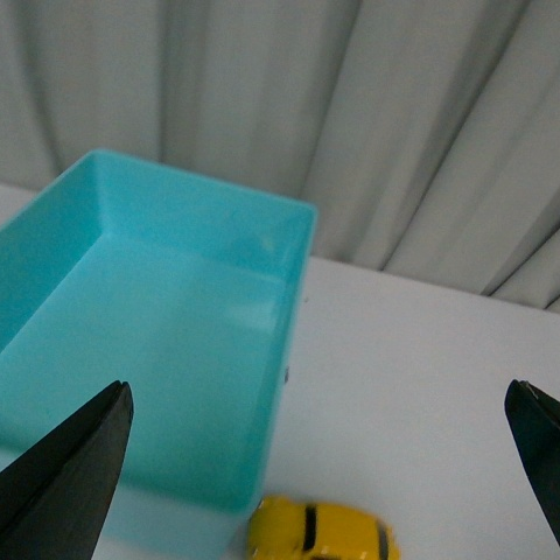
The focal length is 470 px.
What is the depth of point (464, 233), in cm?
52.1
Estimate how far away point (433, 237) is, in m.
0.532
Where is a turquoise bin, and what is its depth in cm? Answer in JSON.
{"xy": [300, 223], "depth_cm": 47.3}
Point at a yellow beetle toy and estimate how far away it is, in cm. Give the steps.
Position in the image: (323, 531)
Edges: (247, 527), (391, 527)
Size in the image = 391 - 247 = 144 px
Actual size ≈ 9.8 cm
Distance from the camera = focal length * actual size / size in the image = 470 * 9.8 / 144 = 32.0 cm
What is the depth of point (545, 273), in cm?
55.1
